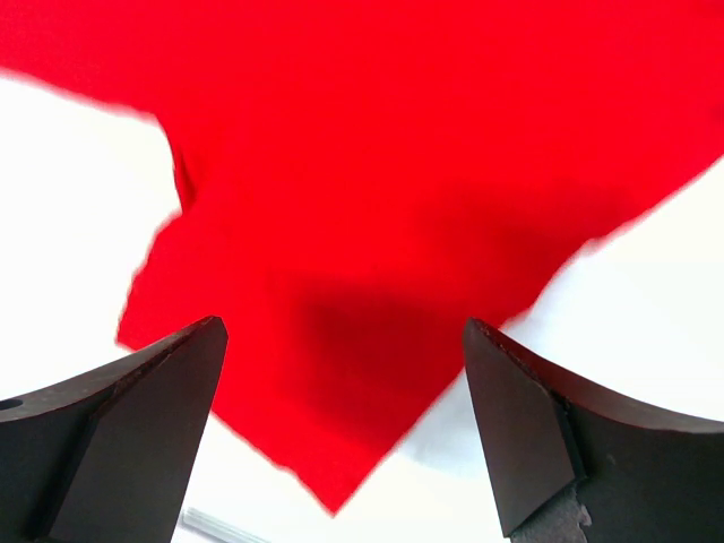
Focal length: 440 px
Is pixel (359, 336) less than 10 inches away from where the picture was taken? yes
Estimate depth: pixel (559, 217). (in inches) 6.8
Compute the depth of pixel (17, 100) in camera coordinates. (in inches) 8.5
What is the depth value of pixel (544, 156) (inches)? 6.5
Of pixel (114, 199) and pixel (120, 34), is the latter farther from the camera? no
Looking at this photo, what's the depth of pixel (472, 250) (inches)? 7.3
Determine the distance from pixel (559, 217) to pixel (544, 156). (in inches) 1.0
